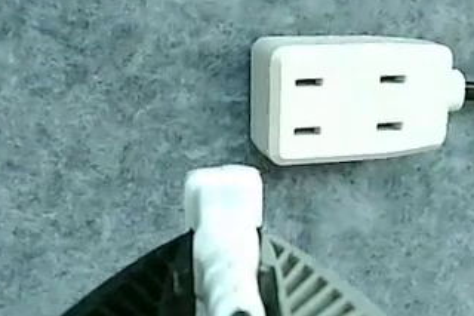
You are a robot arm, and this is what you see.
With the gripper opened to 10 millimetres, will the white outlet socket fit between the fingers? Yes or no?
no
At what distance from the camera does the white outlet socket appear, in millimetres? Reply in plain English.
Somewhere near 173 millimetres.
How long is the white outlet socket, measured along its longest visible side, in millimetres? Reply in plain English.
That's around 60 millimetres.
